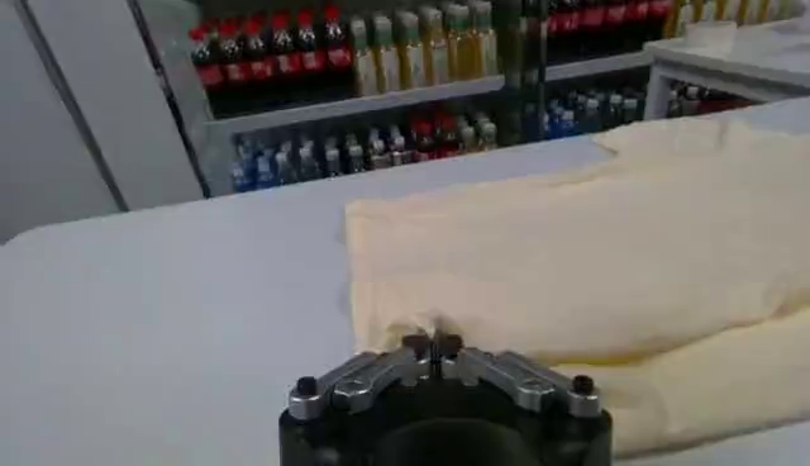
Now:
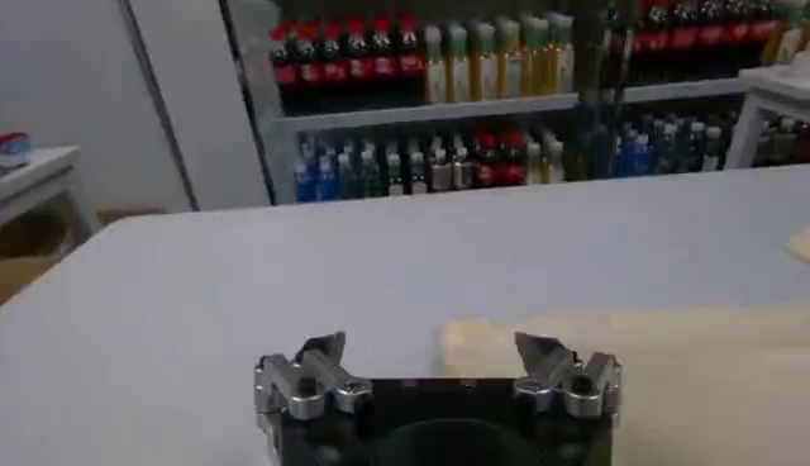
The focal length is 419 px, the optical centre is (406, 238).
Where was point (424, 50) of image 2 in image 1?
[351, 42]
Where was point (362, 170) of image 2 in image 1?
[301, 167]
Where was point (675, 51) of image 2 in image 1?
[587, 30]
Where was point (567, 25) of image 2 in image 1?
[486, 11]
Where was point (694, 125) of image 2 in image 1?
[612, 98]
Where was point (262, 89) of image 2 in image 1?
[188, 92]
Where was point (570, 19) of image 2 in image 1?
[488, 4]
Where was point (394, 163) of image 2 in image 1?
[333, 158]
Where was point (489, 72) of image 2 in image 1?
[416, 60]
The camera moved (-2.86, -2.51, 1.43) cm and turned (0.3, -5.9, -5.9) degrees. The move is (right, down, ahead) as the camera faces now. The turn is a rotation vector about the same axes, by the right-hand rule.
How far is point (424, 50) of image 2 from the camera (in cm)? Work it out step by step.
In image 1: (351, 42)
Lens distortion: small
With the camera's turn undone = (351, 42) rotated by (-0.3, 5.9, 5.9) degrees = (415, 43)
Shift in x = 415 - 424 = -9 px, too small to triangulate
Estimated depth: about 117.3 cm
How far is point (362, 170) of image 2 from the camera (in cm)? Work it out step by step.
In image 1: (301, 167)
Lens distortion: small
With the camera's turn undone = (301, 167) rotated by (-0.3, 5.9, 5.9) degrees = (353, 163)
Shift in x = 353 - 362 = -9 px, too small to triangulate
Estimated depth: about 130.2 cm
